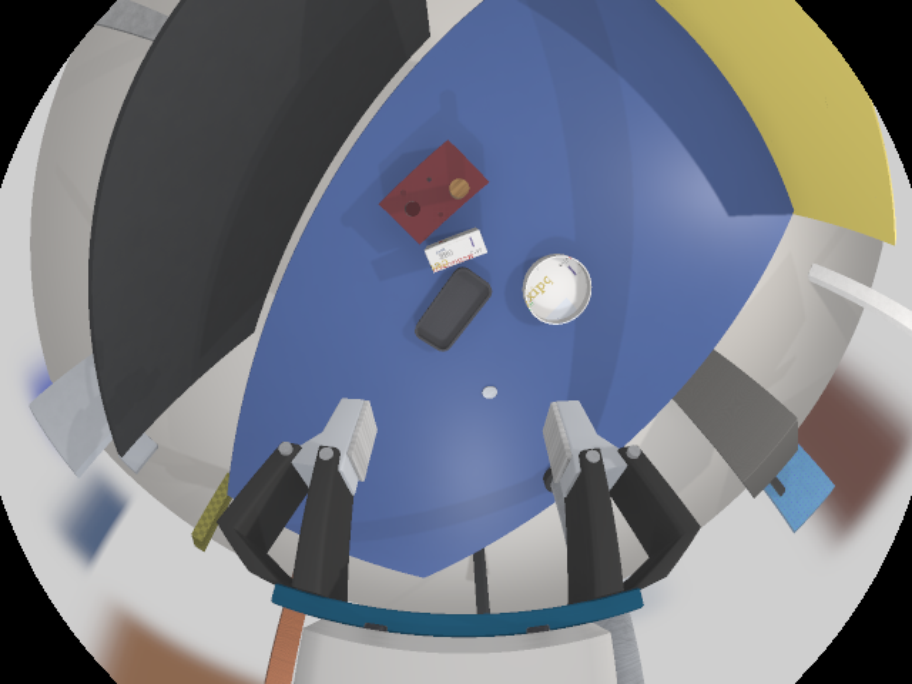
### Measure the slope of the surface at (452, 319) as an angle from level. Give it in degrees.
0

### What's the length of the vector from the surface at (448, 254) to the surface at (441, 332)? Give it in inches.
4.6

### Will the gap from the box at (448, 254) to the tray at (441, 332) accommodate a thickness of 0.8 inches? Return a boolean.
False

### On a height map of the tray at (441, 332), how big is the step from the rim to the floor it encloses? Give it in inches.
0.3

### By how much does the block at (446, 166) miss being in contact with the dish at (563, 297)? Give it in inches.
4.4

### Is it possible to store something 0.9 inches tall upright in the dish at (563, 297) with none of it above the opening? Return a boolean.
False

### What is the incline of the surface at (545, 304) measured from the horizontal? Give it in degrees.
0

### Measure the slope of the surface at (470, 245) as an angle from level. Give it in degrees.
0

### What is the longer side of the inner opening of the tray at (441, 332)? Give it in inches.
4.1

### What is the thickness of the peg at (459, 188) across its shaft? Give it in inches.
0.7

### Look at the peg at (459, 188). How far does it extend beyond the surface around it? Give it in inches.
1.8

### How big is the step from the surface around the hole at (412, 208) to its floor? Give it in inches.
0.4

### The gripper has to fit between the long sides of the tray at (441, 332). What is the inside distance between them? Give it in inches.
1.9

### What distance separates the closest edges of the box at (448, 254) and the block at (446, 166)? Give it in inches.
0.3

